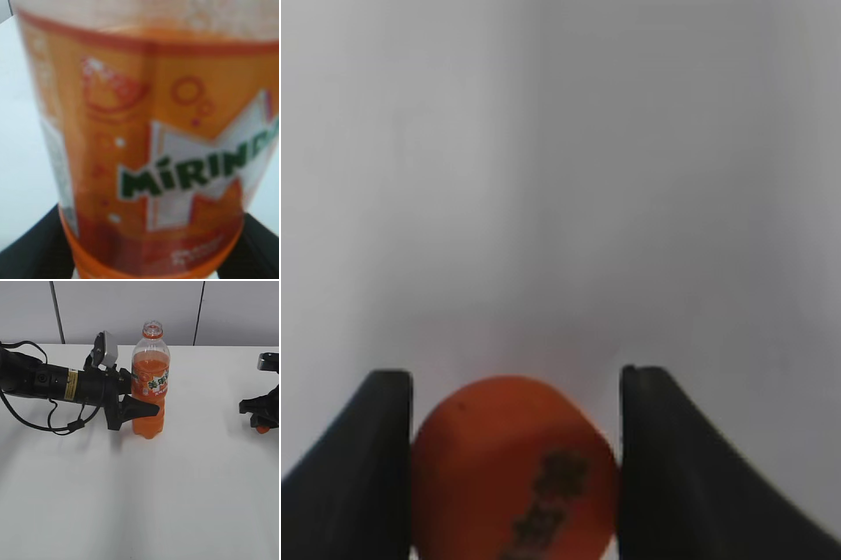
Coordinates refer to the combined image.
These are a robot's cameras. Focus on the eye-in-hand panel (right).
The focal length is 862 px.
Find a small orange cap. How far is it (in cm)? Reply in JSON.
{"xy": [510, 494], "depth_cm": 10.2}
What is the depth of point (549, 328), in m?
0.126
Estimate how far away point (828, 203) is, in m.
0.124
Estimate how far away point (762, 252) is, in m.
0.125
